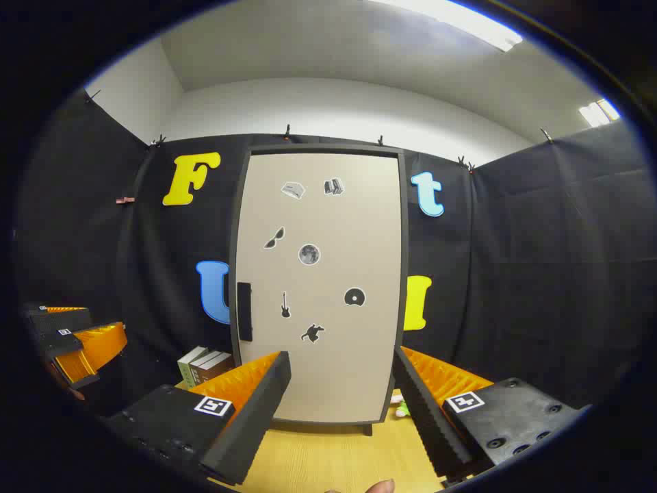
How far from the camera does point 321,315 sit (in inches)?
16.74

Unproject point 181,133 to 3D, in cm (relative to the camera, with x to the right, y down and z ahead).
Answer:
(-81.9, -70.8, 85.2)

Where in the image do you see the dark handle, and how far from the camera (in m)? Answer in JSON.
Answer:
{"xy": [244, 311], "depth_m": 0.415}

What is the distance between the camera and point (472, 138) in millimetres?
1299

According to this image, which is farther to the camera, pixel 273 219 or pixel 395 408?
pixel 395 408

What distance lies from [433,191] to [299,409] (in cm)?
119.7

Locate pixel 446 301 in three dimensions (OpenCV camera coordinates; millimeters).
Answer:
(634, 334, 1022)

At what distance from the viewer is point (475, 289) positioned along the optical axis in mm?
840

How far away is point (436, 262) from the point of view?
3.390 ft

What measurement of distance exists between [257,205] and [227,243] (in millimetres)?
515

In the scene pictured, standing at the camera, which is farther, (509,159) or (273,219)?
(509,159)

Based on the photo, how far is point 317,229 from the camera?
1.486ft

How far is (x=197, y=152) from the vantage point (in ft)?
2.863

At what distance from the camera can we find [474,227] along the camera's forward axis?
893 mm

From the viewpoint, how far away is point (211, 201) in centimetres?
87.5

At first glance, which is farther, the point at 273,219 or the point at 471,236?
the point at 471,236

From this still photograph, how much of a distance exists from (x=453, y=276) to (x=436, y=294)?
0.473 ft

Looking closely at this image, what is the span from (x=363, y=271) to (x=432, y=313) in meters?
0.846
